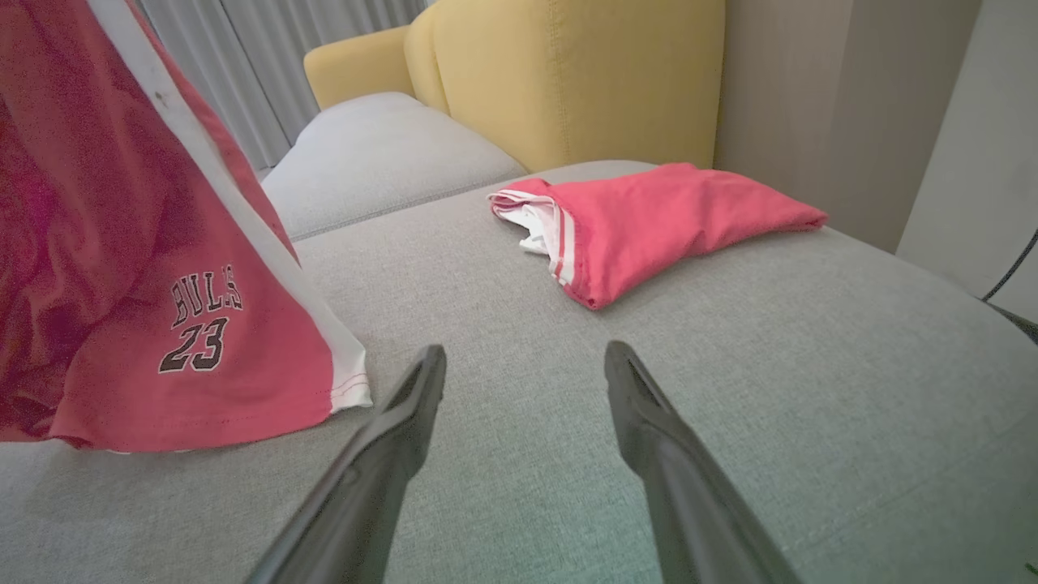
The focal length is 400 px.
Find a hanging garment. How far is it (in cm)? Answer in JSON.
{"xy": [163, 307], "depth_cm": 21.6}
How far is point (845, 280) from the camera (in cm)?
24.5
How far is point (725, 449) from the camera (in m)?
0.175
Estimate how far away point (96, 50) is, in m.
0.162
